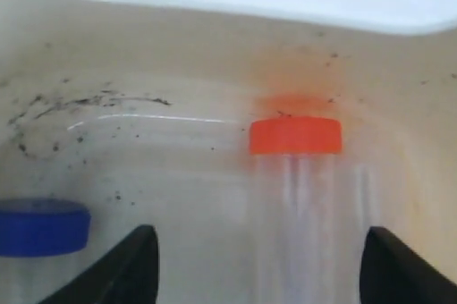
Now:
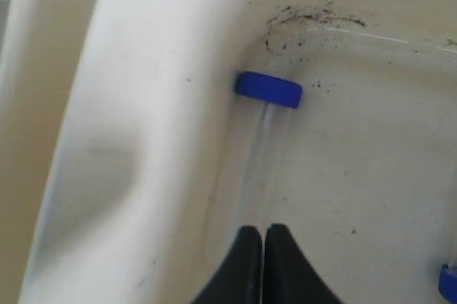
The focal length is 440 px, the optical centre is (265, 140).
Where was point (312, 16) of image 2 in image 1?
[89, 100]
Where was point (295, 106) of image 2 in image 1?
[82, 246]
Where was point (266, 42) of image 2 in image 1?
[20, 147]
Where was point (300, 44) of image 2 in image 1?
[79, 139]
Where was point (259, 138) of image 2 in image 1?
[35, 293]
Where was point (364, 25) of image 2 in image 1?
[168, 104]
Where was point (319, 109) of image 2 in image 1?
[124, 230]
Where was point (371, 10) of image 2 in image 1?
[170, 87]
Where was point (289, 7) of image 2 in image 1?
[39, 97]
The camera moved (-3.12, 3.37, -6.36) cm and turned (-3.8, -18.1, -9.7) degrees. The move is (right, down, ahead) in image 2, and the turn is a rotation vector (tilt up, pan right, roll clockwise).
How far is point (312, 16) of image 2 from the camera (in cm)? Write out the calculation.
Match in image 1: (89, 100)
Lens distortion: small
Without the rotation = (89, 100) rotated by (3.8, 18.1, 9.7) degrees = (246, 58)
Parallax in x = 246 - 312 = -66 px
Pixels from centre = 246 - 265 = -19 px
Depth = (focal length * move right - pixels from centre * move ahead) / parallax = (440 * (-3.12) - (-19) * (-6.36)) / (-66) = (-1372.8 - 120.84) / (-66) = -1493.64 / (-66) = 22.6 cm
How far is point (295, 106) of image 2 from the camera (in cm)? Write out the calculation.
Match in image 1: (82, 246)
Lens distortion: small
Without the rotation = (82, 246) rotated by (3.8, 18.1, 9.7) degrees = (220, 190)
Parallax in y = 190 - 106 = 84 px
Pixels from centre = 190 - 140 = 50 px
Depth = (focal length * move down - pixels from centre * move ahead) / parallax = (440 * 3.37 - 50 * (-6.36)) / 84 = (1482.8 - (-318)) / 84 = 1800.8 / 84 = 21.4 cm
